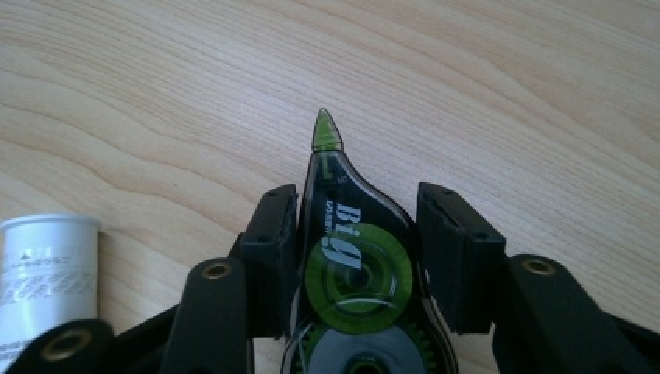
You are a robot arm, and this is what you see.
### distance camera the correction-tape dispenser at 351,234
Answer in cm. Answer in a sentence.
From the viewpoint of this photo, the correction-tape dispenser at 351,234 is 8.3 cm away.

### Give the range difference of the surface at 178,257 relative to the white tube at 42,265. Answer in cm. Answer in a sentence.
The extra depth of the surface at 178,257 over the white tube at 42,265 is 2.4 cm.

### I'd like the distance from the camera to the surface at 477,119. Answer in cm. Answer in a sentence.
Along the camera's viewing axis, the surface at 477,119 is 14.3 cm out.

### How far away from the viewer does the surface at 656,170 sit (cm)? Answer in a sentence.
The z-distance from the camera to the surface at 656,170 is 13.5 cm.

### From this vantage point, how far off is the surface at 456,95 (cm)? Answer in a sentence.
The distance between the lens and the surface at 456,95 is 14.7 cm.

